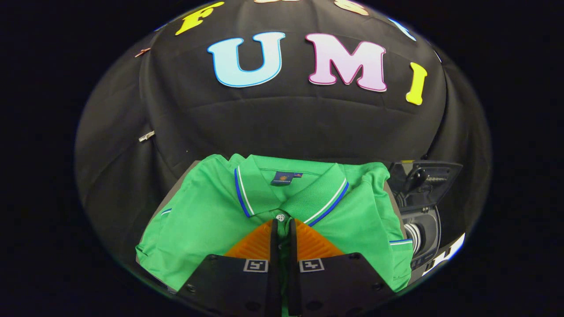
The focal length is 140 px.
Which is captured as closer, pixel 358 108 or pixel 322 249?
pixel 322 249

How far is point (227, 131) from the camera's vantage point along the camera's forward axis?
670mm

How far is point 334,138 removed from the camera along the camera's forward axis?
691 mm

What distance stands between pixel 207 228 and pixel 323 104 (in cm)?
64.1

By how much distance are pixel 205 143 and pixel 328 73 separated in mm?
759

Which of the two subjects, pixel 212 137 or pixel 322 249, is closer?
pixel 322 249

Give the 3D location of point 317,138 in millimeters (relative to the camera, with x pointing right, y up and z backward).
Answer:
(158, 128, -696)

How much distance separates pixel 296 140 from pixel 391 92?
23.44 inches

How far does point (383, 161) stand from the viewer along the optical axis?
2.495ft

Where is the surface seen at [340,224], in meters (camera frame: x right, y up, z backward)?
(0.053, -0.072, -0.119)

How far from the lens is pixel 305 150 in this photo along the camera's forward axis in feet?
2.45

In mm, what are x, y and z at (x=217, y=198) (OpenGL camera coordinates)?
(-83, -53, -152)

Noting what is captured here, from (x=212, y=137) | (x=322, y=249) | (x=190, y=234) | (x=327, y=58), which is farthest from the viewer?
(x=212, y=137)

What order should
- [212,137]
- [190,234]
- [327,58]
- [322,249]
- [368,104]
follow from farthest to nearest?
[212,137], [368,104], [327,58], [190,234], [322,249]

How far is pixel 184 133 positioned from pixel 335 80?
87.1cm

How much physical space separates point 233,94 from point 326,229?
2.138ft

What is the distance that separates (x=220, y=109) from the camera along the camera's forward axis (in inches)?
23.10

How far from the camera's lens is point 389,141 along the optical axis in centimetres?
66.0

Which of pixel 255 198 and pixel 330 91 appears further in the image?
pixel 330 91

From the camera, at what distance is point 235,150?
2.467 ft

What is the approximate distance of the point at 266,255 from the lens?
72mm

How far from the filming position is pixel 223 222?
12.4 centimetres

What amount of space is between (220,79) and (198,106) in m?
0.20
